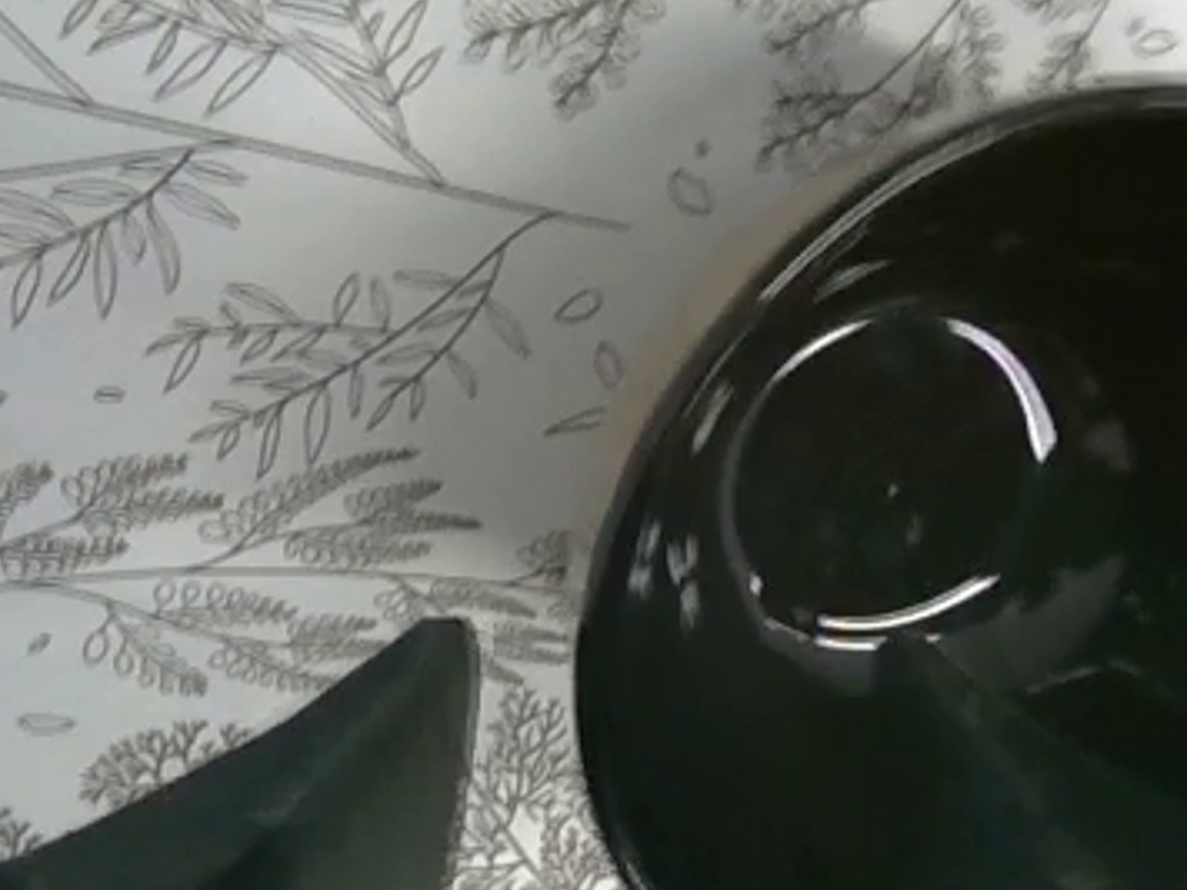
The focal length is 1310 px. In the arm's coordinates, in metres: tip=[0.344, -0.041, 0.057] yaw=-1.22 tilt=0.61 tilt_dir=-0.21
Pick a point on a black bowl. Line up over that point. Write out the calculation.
Black bowl: pixel (1101, 398)
Where the gripper would land: (645, 623)
Error right in the picture: about 0.067 m
Error up in the picture: about 0.020 m
Picture right, in the arm's axes = (cos(yaw), sin(yaw)) = (cos(-1.22), sin(-1.22)) = (0.344, -0.939)
Picture up, in the arm's axes = (-sin(yaw), cos(yaw)) = (0.939, 0.344)
Move = error right * picture right + error up * picture up = 0.067 * (0.344, -0.939) + 0.020 * (0.939, 0.344) = (0.042, -0.056) m
Goal = tip + move = (0.344, -0.041) + (0.042, -0.056) = (0.386, -0.097) m
Distance to move = sqrt(0.042^2 + (-0.056)^2) = 0.070 m
Lined up already (within 0.02 m)? 0.070 >= 0.02, so no
